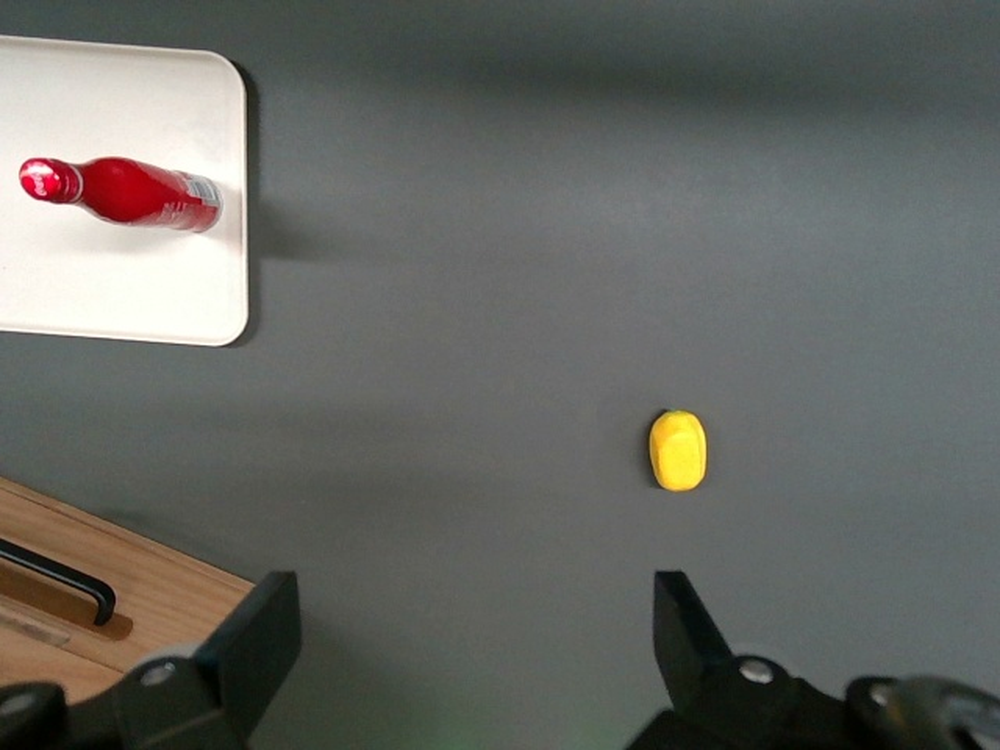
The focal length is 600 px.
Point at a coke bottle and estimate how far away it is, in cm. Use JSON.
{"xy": [122, 191], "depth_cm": 43.7}
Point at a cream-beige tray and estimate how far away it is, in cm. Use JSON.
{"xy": [111, 282], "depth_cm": 58.0}
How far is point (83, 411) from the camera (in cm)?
60.5
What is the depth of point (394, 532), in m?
0.624
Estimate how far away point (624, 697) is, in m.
0.658
